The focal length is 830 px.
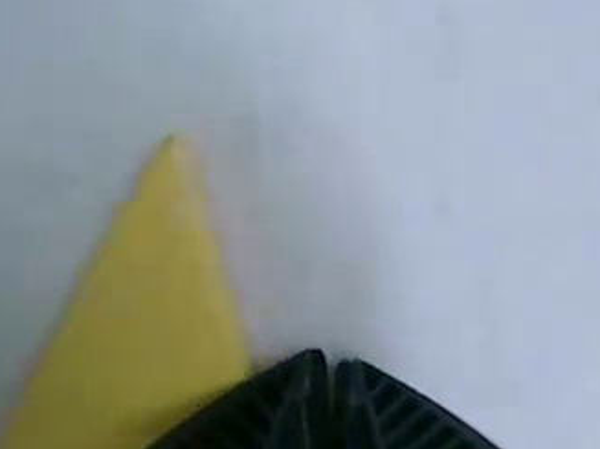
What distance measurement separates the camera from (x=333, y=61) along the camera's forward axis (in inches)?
5.04

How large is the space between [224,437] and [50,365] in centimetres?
4.9

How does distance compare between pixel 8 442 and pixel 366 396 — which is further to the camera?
pixel 8 442

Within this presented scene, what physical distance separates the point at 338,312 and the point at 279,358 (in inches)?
0.52

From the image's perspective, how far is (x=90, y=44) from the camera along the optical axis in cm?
12.8

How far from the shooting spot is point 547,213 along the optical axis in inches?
5.24

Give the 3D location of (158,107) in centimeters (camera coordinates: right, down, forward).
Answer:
(-2.2, -1.8, 13.0)

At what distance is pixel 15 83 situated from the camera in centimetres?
13.1

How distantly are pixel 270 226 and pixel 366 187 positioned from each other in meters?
0.02

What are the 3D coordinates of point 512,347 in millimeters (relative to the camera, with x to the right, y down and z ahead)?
(36, 21, 139)

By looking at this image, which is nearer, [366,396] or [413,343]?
[366,396]

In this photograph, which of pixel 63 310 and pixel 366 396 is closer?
pixel 366 396

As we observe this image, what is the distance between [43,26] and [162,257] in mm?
39

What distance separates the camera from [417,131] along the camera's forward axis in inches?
5.16

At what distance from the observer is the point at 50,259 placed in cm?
13.9

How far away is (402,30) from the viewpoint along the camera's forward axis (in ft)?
0.42

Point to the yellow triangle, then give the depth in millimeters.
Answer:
(136, 352), 140 millimeters

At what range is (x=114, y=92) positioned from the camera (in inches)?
5.11
